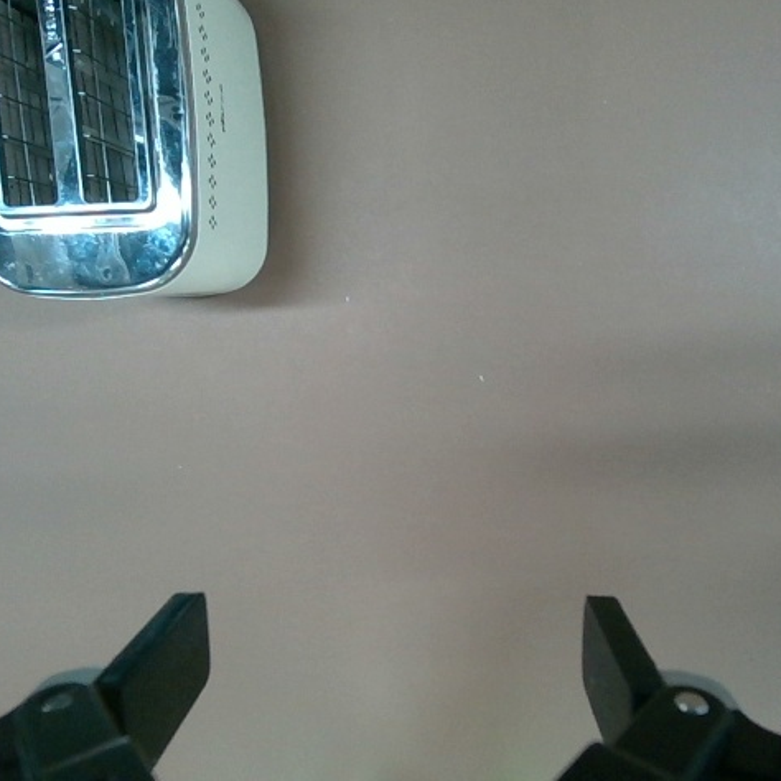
How far to go forward till I'm level with the toaster?
1. 16 cm 2. 27 cm
Answer:
2.
What two moves in the plane normal to the approach direction would put the TCP in line with the toaster?
1. left: 21 cm / down: 22 cm 2. right: 21 cm / down: 22 cm 3. right: 21 cm / up: 22 cm 4. left: 21 cm / up: 22 cm
Answer:
4.
